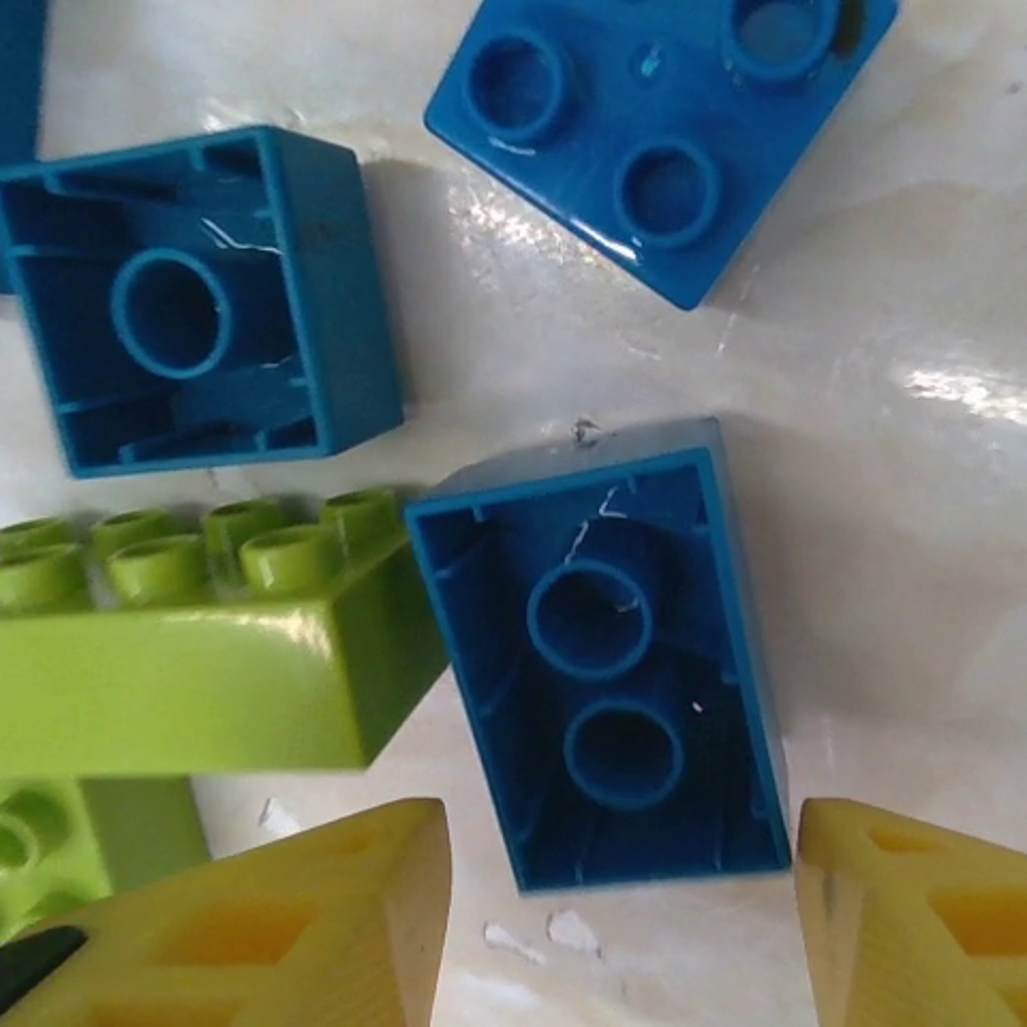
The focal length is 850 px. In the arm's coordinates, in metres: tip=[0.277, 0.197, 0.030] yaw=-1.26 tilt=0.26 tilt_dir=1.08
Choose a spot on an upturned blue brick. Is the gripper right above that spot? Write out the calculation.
Upturned blue brick: pixel (608, 685)
Where the gripper would land: (628, 825)
Offset right in the picture ≈ -0.003 m
Offset up in the picture ≈ 0.017 m
Picture right, in the arm's axes = (cos(yaw), sin(yaw)) = (cos(-1.26), sin(-1.26)) = (0.306, -0.952)
Picture up, in the arm's axes = (-sin(yaw), cos(yaw)) = (0.952, 0.306)
Move = offset right × picture right + offset up × picture up = -0.003 × (0.306, -0.952) + 0.017 × (0.952, 0.306) = (0.015, 0.008) m
Target = tip + move = (0.277, 0.197) + (0.015, 0.008) = (0.292, 0.205) m
Distance to move = √(0.015² + 0.008²) = 0.017 m
Lined up (within 0.02 m)? 0.017 < 0.02, so yes
